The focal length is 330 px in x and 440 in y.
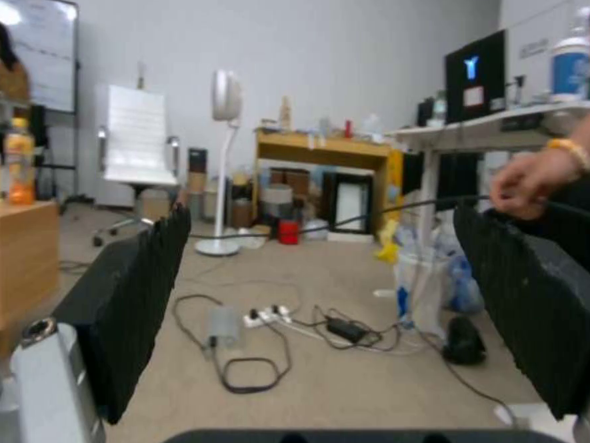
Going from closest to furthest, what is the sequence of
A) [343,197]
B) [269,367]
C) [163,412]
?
[163,412] < [269,367] < [343,197]

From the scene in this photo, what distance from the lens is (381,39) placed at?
14.308 feet

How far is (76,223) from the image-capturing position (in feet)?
9.376

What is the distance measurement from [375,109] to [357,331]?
136.28 inches

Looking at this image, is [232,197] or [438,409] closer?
[438,409]

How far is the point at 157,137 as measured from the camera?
8.961 ft

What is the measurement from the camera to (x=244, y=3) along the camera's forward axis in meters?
3.987

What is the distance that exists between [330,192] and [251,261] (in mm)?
1313

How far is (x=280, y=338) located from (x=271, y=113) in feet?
10.337

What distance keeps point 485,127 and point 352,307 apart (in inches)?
35.52

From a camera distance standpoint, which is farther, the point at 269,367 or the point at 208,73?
the point at 208,73

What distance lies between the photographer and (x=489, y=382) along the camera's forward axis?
1210 millimetres

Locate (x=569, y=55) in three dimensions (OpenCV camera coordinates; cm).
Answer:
(74.7, -33.8, 86.7)

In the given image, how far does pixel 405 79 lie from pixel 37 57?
4439 mm

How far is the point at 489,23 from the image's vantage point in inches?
183.11

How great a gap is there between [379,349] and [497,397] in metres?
0.428

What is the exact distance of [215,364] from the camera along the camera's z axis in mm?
1168

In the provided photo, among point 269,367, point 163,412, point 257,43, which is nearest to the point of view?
point 163,412

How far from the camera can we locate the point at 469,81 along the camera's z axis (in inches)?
55.80

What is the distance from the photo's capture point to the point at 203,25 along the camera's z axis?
12.861 feet

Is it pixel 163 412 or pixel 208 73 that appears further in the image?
pixel 208 73

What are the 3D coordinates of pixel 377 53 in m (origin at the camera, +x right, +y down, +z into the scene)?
(1.117, -1.712, 4.368)

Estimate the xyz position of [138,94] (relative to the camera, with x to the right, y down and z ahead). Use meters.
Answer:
(-1.306, -0.798, 2.708)
